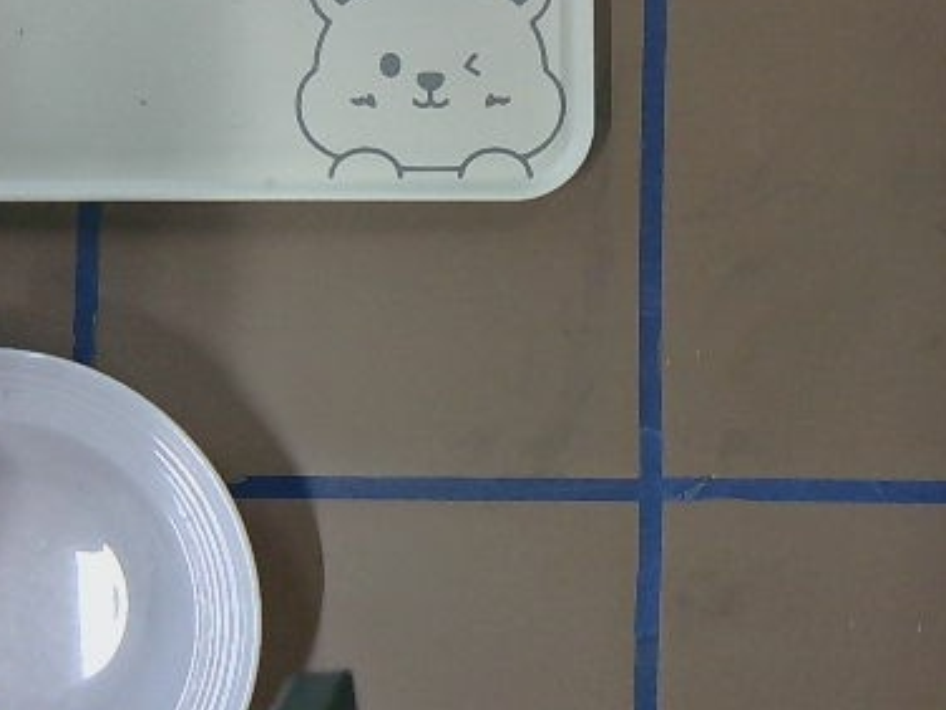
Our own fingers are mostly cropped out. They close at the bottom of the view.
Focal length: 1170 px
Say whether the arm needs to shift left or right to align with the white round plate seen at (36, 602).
Pretty sure it's left.
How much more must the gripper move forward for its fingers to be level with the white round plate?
Still 328 millimeters.
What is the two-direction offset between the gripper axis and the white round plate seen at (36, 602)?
Shift 262 millimeters left and 122 millimeters down.
